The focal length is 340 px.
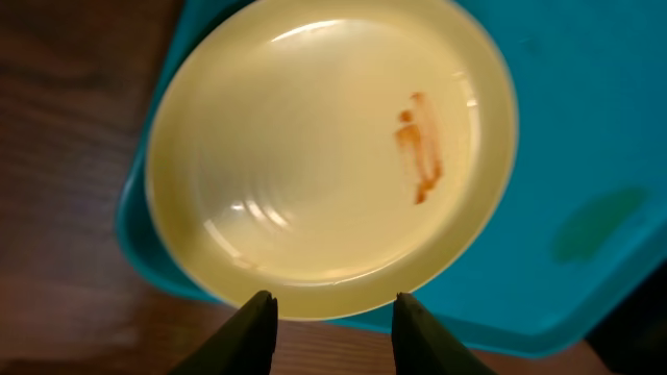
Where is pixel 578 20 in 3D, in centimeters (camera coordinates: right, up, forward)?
(13.5, 9.3, 18.5)

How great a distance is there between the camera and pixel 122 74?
140 millimetres

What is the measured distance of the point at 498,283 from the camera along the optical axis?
0.28 meters

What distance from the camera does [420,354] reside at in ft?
0.23

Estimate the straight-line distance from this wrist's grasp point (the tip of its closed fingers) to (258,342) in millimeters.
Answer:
25

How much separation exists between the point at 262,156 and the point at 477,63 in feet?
0.40

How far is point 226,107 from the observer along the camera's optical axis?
0.16 meters

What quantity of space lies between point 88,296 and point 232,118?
130mm

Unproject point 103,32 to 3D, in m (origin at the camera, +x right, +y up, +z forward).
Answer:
(-0.091, 0.061, 0.132)

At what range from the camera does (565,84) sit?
204 mm

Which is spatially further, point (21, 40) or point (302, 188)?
point (302, 188)

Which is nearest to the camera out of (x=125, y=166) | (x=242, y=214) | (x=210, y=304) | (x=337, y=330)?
(x=125, y=166)

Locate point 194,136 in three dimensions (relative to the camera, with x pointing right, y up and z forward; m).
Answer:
(-0.067, 0.024, 0.160)

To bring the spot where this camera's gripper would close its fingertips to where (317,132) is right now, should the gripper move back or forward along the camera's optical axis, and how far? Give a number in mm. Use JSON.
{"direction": "forward", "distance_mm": 79}

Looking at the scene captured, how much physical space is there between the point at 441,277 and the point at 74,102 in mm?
248

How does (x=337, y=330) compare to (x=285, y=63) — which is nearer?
(x=285, y=63)

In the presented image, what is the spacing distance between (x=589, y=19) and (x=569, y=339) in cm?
29.9

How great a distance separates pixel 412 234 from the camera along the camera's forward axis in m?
0.23

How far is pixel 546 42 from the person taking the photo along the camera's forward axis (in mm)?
186

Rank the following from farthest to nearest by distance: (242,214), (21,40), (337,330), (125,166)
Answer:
(337,330) → (242,214) → (125,166) → (21,40)

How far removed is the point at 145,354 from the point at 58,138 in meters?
0.15

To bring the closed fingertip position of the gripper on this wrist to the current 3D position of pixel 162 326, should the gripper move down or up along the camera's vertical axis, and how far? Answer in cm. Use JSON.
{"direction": "down", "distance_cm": 5.3}

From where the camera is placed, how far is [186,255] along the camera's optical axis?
0.18 m

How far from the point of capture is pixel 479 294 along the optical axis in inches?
11.19

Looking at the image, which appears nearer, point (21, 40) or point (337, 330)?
point (21, 40)

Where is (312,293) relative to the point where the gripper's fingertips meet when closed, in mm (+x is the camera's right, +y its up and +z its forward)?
(-14, -34, 125)

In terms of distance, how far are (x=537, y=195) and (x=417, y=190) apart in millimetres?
103
